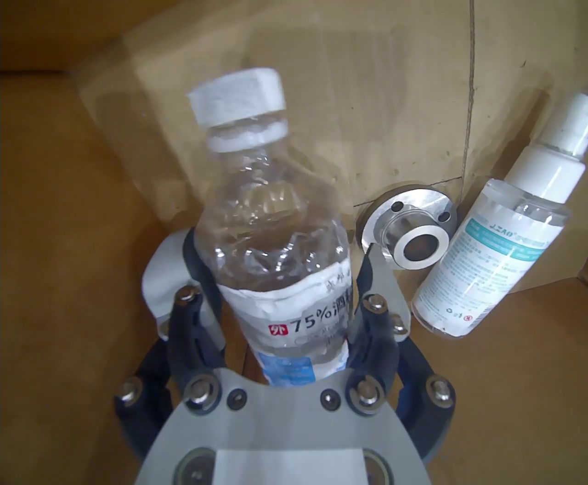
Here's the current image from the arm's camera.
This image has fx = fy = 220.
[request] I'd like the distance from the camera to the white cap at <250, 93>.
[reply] about 6.7cm
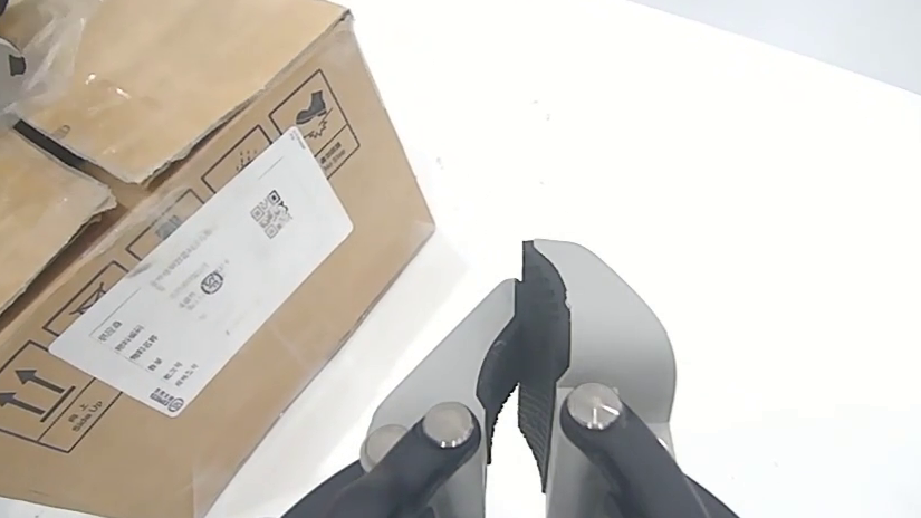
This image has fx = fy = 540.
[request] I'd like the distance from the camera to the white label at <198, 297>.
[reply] about 23.7cm
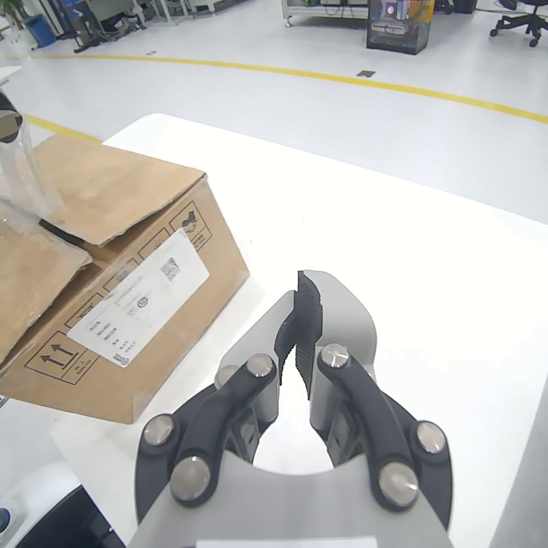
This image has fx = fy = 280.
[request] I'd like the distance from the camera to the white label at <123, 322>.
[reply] about 25.1cm
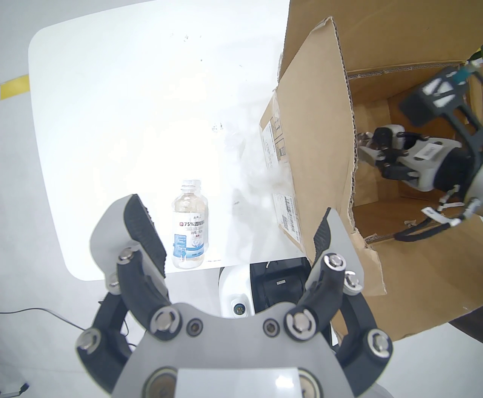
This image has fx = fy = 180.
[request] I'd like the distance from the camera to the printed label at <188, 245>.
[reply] about 35.2cm
